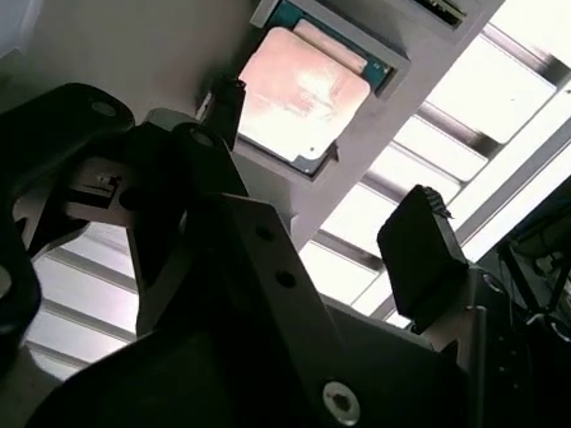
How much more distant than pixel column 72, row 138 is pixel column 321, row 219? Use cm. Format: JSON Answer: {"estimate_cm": 14.3}
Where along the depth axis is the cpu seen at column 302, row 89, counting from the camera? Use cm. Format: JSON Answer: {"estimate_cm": 18.0}
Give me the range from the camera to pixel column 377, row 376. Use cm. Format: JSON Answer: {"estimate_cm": 7.9}
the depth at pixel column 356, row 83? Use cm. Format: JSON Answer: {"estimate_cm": 17.8}
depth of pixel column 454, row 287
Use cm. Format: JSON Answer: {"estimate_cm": 12.3}
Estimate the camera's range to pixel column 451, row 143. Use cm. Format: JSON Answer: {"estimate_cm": 21.7}
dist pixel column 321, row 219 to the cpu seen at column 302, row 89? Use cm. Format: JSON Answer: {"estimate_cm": 7.3}
